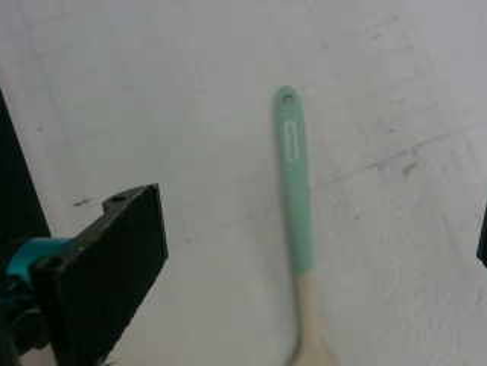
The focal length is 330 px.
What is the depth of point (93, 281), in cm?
6.3
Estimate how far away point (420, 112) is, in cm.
19.8
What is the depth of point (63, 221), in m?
0.191
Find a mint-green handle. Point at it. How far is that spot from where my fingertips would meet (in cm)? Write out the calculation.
Where the fingertips would meet: at (312, 201), depth ≈ 11.2 cm
Mint-green handle: at (291, 133), depth ≈ 19.6 cm
Forward = object depth - fingertip depth = 19.6 - 11.2 = 8.4 cm
Right of the fingertips ≈ -0.6 cm
Down from the fingertips ≈ -3.5 cm
Distance = sqrt(forward^2 + right^2 + down^2) = sqrt(8.4^2 + (-0.6)^2 + (-3.5)^2) = 9.1 cm
